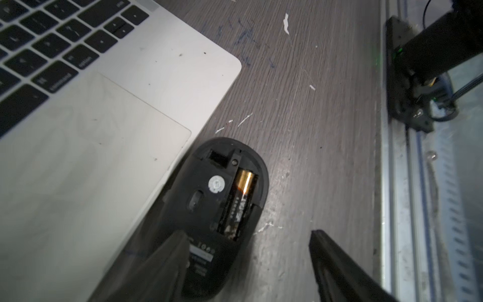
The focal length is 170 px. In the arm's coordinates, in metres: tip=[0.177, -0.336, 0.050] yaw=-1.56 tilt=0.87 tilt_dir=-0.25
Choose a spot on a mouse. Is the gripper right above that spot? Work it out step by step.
Mouse: pixel (222, 198)
Spot straight below the gripper: (242, 238)
Gap right in the image ~ -0.014 m
Gap up in the image ~ 0.021 m
Image right, in the arm's axes = (cos(yaw), sin(yaw)) = (cos(-1.56), sin(-1.56)) = (0.011, -1.000)
Image up, in the arm's axes = (-sin(yaw), cos(yaw)) = (1.000, 0.011)
Move = gap right * image right + gap up * image up = -0.014 * (0.011, -1.000) + 0.021 * (1.000, 0.011) = (0.021, 0.014) m
New position = tip + move = (0.177, -0.336) + (0.021, 0.014) = (0.198, -0.322) m
Distance to move = sqrt(0.021**2 + 0.014**2) = 0.025 m
Lined up (within 0.02 m)? 0.025 >= 0.02, so no
